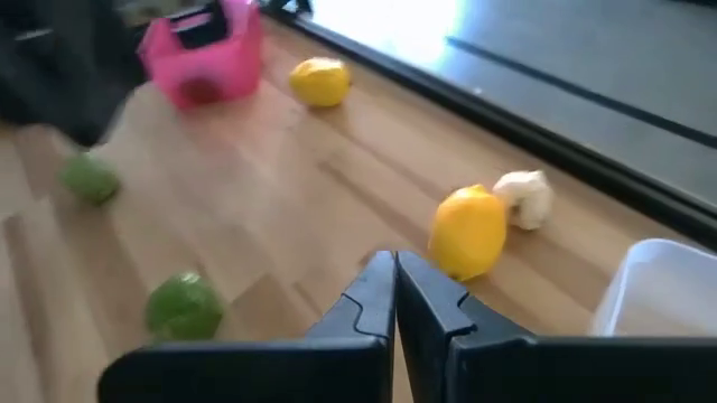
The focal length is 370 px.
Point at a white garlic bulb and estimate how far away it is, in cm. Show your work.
Position in the image: (521, 188)
Edges: (512, 173), (541, 223)
Size in the image = √((541 − 512)² + (223 − 173)²) = 58 px
True size ≈ 4.3 cm
Distance from the camera = focal length × true size ÷ size in the image = 370 × 4.3 ÷ 58 = 27.4 cm
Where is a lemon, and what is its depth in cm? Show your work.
Position in the image: (466, 241)
Edges: (434, 215), (502, 249)
Size in the image = √((502 − 434)² + (249 − 215)²) = 76 px
True size ≈ 5.1 cm
Distance from the camera = focal length × true size ÷ size in the image = 370 × 5.1 ÷ 76 = 24.8 cm
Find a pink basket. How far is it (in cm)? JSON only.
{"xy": [207, 74], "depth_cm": 41.4}
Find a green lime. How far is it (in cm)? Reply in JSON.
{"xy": [183, 314], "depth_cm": 23.2}
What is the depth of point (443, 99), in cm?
37.7
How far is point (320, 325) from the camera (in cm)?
6.3
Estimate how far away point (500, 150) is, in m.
0.336
